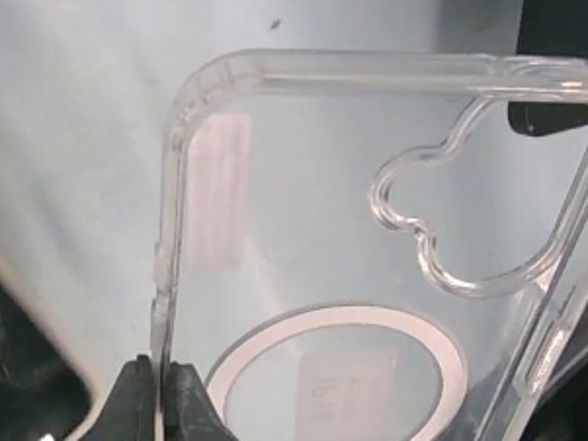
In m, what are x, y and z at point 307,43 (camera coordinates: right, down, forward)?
(0.003, -0.057, 0.258)

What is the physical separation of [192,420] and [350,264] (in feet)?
0.189

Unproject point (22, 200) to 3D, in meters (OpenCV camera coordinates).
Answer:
(-0.076, -0.006, 0.208)

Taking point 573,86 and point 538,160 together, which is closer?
point 573,86

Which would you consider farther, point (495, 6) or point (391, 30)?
point (495, 6)

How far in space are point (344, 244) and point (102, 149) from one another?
0.098 meters

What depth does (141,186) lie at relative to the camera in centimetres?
23.2

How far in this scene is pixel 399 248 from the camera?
156 mm

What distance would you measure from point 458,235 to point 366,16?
0.372 feet

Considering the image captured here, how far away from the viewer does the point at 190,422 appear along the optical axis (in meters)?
0.106

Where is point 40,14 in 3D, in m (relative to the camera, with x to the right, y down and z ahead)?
(-0.067, -0.054, 0.198)

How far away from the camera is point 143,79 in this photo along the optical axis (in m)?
0.222

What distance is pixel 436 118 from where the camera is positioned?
14.3 centimetres

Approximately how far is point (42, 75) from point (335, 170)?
10.1cm

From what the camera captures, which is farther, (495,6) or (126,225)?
(495,6)

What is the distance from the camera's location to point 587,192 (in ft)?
0.538

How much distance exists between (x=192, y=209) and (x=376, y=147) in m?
0.035

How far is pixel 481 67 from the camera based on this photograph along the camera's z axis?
140 millimetres

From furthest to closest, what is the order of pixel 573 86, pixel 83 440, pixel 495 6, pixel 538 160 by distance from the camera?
pixel 538 160
pixel 495 6
pixel 573 86
pixel 83 440

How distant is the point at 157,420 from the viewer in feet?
0.367

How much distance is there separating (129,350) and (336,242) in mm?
119

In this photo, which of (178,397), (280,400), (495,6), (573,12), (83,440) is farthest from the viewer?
(495,6)

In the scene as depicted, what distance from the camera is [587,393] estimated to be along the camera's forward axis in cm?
43.0
